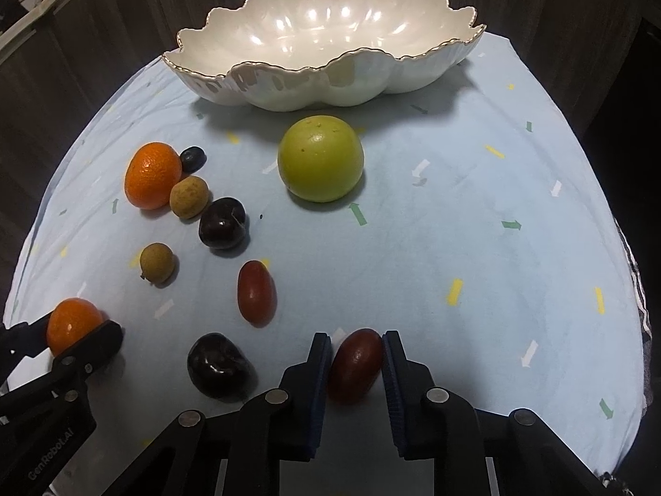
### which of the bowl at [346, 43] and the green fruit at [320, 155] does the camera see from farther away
the bowl

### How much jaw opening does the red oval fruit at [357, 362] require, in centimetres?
~2 centimetres

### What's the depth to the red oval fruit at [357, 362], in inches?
~4 inches

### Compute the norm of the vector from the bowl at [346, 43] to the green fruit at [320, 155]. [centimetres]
~22 centimetres

